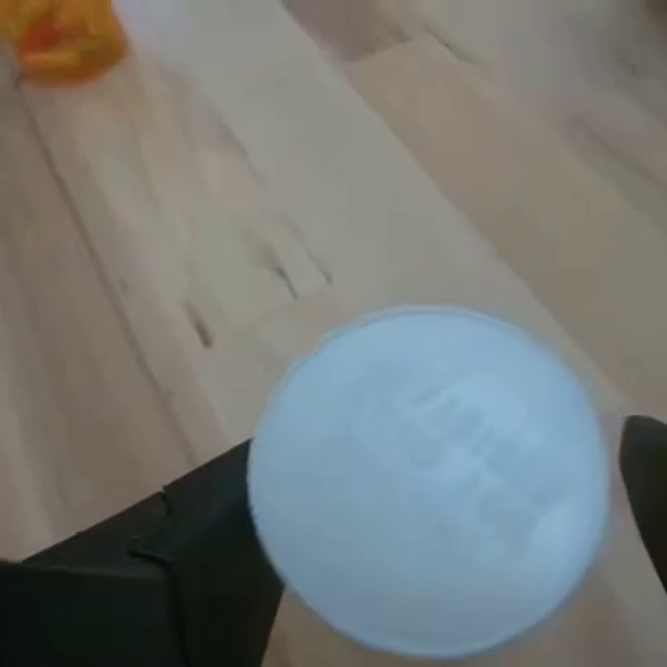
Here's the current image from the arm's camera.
I want to know the distance between the gripper fingertips and the white cap. No need to be exact. Answer in a sentence.

The distance from the fingertips to the white cap is 4 centimetres.

